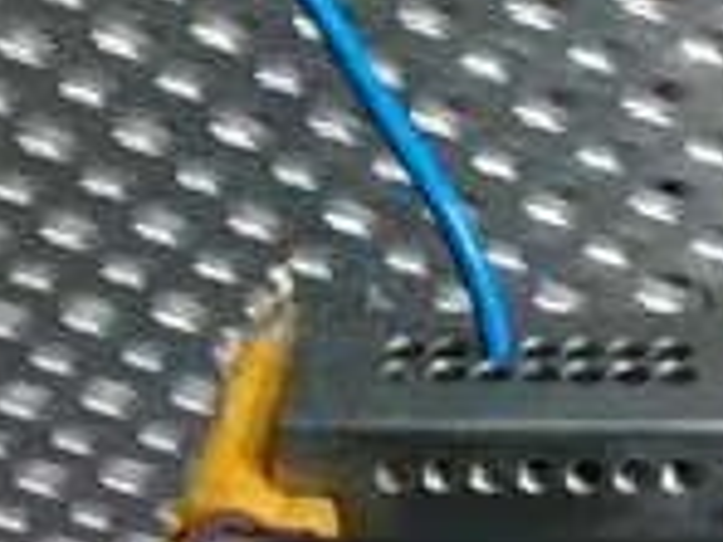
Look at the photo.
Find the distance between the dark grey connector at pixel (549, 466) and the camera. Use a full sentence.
Relative to the camera, the dark grey connector at pixel (549, 466) sits at a depth of 117 millimetres.
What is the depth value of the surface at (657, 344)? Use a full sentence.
The surface at (657, 344) appears at a camera distance of 123 millimetres.
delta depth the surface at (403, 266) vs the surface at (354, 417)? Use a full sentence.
With the surface at (354, 417) set to zero depth, the surface at (403, 266) sits at 174 millimetres.
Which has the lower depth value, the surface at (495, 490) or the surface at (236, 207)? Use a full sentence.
Of the surface at (495, 490) and the surface at (236, 207), the lower depth value goes to the surface at (495, 490).
